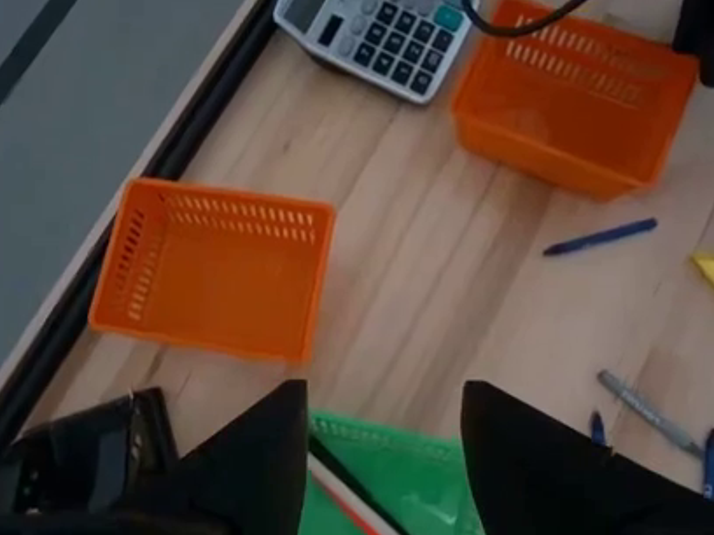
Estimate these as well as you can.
- Is the red pen at [375, 523] inside 70 cm of the manipulator's finger tips? True or false?
- True.
